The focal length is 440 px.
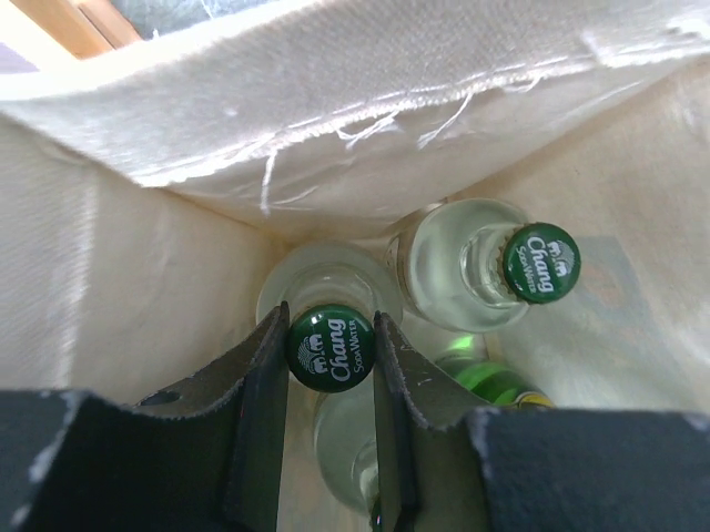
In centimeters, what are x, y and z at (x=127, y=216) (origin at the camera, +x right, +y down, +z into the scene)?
(-4.2, -1.0, 8.0)

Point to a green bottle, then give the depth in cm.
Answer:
(495, 384), 22.8 cm

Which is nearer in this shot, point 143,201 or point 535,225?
point 143,201

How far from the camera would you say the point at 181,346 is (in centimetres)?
11.2

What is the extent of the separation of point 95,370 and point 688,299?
0.161 m

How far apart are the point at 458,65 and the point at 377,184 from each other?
0.049 metres

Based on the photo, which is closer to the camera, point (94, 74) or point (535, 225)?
point (94, 74)

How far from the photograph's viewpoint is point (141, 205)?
0.085 metres

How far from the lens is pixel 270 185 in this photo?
3.71 inches

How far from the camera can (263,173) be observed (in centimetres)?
8.5

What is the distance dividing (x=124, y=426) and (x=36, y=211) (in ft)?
0.147

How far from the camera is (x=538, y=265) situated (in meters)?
0.141

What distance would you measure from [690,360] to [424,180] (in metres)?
0.114

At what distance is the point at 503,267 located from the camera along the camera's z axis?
144 mm

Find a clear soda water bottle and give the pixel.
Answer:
(332, 348)

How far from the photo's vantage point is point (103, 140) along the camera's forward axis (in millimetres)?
61

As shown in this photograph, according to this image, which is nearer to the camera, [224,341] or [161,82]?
[161,82]

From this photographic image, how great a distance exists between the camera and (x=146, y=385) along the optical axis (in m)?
0.096

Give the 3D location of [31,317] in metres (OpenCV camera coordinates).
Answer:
(-0.047, 0.007, 0.062)
